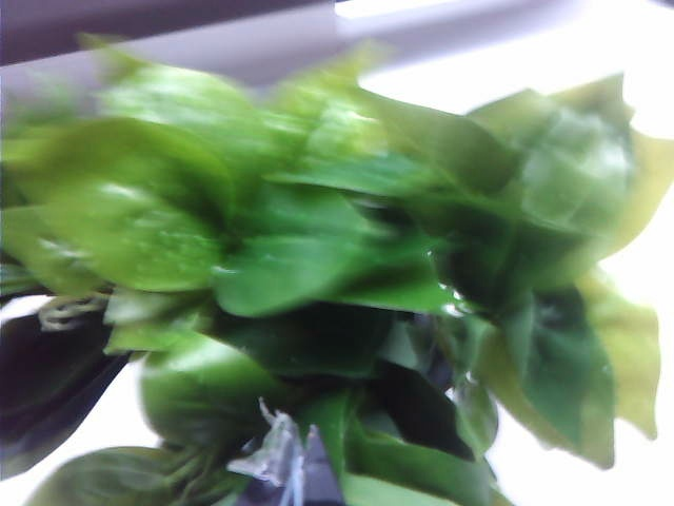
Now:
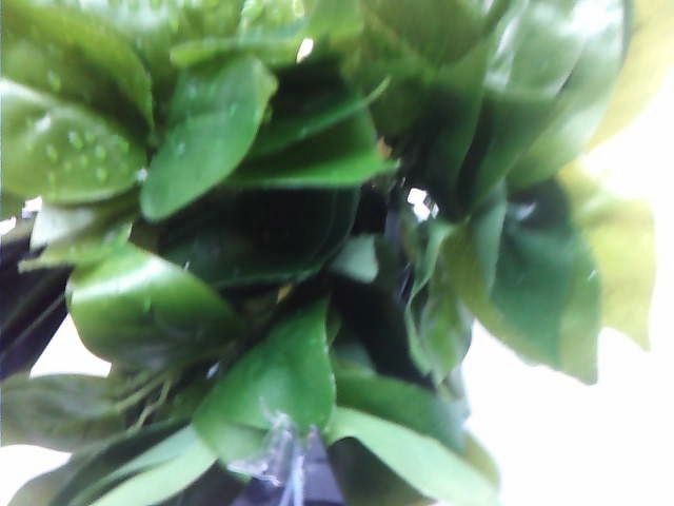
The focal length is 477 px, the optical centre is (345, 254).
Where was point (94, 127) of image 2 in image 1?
[182, 228]
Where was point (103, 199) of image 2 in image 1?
[181, 291]
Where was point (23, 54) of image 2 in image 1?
[131, 163]
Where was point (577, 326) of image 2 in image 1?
[595, 416]
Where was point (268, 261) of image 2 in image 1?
[328, 351]
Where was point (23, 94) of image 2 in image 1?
[126, 195]
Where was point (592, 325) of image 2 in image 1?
[607, 412]
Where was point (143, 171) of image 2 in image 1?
[220, 265]
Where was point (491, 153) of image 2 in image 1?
[522, 262]
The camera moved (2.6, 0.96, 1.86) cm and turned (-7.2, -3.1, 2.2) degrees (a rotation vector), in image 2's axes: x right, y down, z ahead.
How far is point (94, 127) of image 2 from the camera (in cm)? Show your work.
Match in image 1: (182, 228)
Lens distortion: small
Corrected for the turn = (182, 228) rotated by (7.2, 3.1, -2.2) degrees = (206, 174)
Parallax in x = 206 − 94 = 112 px
Pixels from centre = 206 − 345 = -139 px
Depth = (focal length × move right − pixels from centre × move ahead) / parallax = (477 × 2.6 − (-139) × 1.86) / 112 = (1240.2 − (-258.54)) / 112 = 1498.74 / 112 = 13.4 cm
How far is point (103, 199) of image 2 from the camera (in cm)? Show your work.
Match in image 1: (181, 291)
Lens distortion: small
Corrected for the turn = (181, 291) rotated by (7.2, 3.1, -2.2) degrees = (210, 237)
Parallax in x = 210 − 103 = 107 px
Pixels from centre = 210 − 345 = -135 px
Depth = (focal length × move right − pixels from centre × move ahead) / parallax = (477 × 2.6 − (-135) × 1.86) / 107 = (1240.2 − (-251.1)) / 107 = 1491.3 / 107 = 13.9 cm
